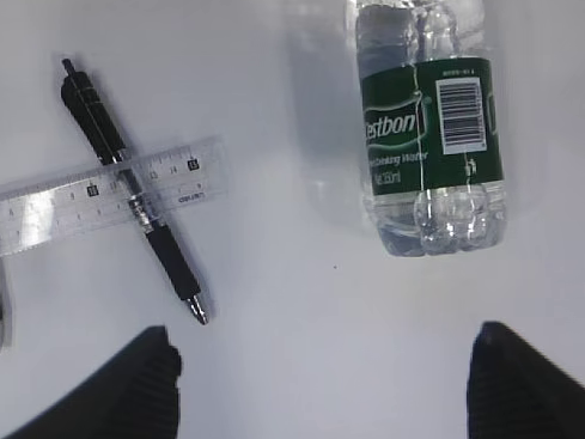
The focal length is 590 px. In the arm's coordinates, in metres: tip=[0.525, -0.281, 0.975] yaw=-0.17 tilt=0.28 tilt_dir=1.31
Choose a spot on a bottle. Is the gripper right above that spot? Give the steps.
Bottle: pixel (437, 199)
Spot straight below the gripper: (305, 215)
Offset right in the picture ≈ 0.055 m
Offset up in the picture ≈ 0.015 m
Picture right, in the arm's axes = (cos(yaw), sin(yaw)) = (cos(-0.17), sin(-0.17)) = (0.986, -0.169)
Picture up, in the arm's axes = (-sin(yaw), cos(yaw)) = (0.169, 0.986)
Move = offset right × picture right + offset up × picture up = 0.055 × (0.986, -0.169) + 0.015 × (0.169, 0.986) = (0.057, 0.005) m
New position = tip + move = (0.525, -0.281) + (0.057, 0.005) = (0.582, -0.276) m
Length of the move = √(0.057² + 0.005²) = 0.057 m
Lined up (within 0.02 m)? 0.057 ≥ 0.02, so no
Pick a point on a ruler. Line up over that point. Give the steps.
Ruler: pixel (14, 221)
Spot straight below the gripper: (305, 215)
Offset right in the picture ≈ -0.141 m
Offset up in the picture ≈ 0.000 m
Picture right, in the arm's axes = (cos(yaw), sin(yaw)) = (cos(-0.17), sin(-0.17)) = (0.986, -0.169)
Picture up, in the arm's axes = (-sin(yaw), cos(yaw)) = (0.169, 0.986)
Move = offset right × picture right + offset up × picture up = -0.141 × (0.986, -0.169) + 0.000 × (0.169, 0.986) = (-0.139, 0.024) m
New position = tip + move = (0.525, -0.281) + (-0.139, 0.024) = (0.386, -0.257) m
Length of the move = √((-0.139)² + 0.024²) = 0.141 m
Already lined up (within 0.02 m)? 0.141 ≥ 0.02, so no
